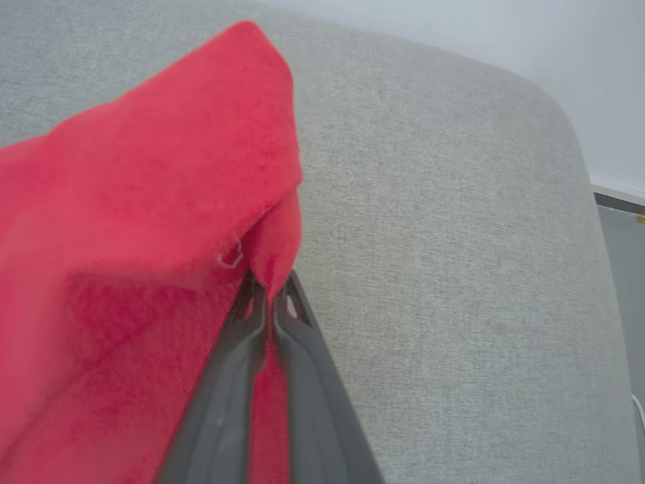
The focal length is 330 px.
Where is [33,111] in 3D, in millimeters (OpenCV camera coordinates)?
(-169, -78, 176)

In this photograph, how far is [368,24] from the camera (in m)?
0.453

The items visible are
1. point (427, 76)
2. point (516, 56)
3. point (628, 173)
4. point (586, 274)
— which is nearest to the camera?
point (586, 274)

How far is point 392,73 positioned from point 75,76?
23.1 cm

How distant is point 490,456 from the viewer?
0.190m

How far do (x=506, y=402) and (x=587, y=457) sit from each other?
7.1cm

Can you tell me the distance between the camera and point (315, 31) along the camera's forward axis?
27.6cm

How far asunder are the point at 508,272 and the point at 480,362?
70 mm

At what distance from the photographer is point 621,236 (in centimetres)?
81.9

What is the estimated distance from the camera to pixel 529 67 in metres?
0.505

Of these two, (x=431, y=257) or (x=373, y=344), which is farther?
(x=431, y=257)

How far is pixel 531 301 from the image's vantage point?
0.779 feet

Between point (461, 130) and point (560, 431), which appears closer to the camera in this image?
point (560, 431)

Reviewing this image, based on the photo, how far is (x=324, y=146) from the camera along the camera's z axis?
0.751 feet

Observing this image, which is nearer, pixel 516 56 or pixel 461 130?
pixel 461 130

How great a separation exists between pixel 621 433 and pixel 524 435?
0.087 meters

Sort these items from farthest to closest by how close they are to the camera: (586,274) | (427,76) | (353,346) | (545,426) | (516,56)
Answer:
1. (516,56)
2. (427,76)
3. (586,274)
4. (545,426)
5. (353,346)

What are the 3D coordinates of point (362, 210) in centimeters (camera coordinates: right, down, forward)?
(2.5, -2.0, 21.9)

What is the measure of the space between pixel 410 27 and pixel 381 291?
0.406 metres

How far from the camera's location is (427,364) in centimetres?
19.5

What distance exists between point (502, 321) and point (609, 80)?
0.501 metres

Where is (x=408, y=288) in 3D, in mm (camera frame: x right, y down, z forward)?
(52, 29, 208)

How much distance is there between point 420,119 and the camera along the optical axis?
0.891 feet
